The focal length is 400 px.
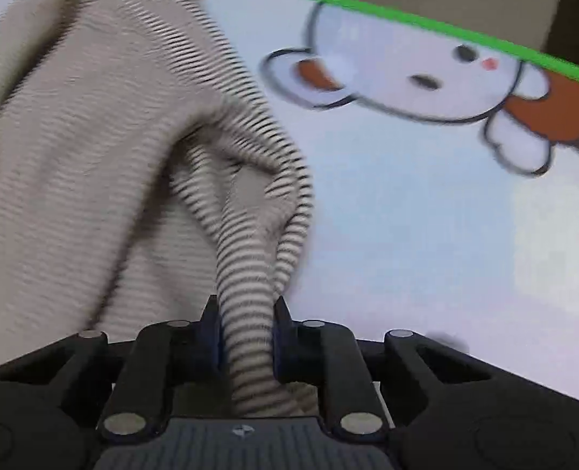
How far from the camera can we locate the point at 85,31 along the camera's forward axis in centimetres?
16.5

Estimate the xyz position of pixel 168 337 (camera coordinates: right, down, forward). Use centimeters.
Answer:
(-2.7, 2.4, 8.8)

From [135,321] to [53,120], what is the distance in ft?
0.292

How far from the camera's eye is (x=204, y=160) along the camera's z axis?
5.49 inches

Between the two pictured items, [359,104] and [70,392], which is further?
[359,104]

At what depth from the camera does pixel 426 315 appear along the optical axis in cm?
15.2

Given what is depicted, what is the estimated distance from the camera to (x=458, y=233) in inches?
6.88

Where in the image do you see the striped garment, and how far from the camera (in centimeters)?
(110, 148), 13.6 centimeters

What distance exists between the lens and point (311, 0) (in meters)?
0.271

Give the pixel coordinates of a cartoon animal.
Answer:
(416, 73)

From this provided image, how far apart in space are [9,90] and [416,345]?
194 millimetres

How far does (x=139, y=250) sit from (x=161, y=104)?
58 mm

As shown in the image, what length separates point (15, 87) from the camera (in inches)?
5.97

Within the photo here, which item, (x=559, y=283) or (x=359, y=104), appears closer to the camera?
(x=559, y=283)

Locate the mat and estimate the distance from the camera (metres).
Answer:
(454,223), 0.178 metres

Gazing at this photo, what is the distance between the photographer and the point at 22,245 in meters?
0.122

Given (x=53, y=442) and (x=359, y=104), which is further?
(x=359, y=104)

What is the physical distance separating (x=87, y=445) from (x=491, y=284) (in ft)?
0.529

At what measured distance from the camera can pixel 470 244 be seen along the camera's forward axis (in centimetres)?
17.2

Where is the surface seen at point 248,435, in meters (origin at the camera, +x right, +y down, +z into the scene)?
(-0.006, 0.031, 0.057)
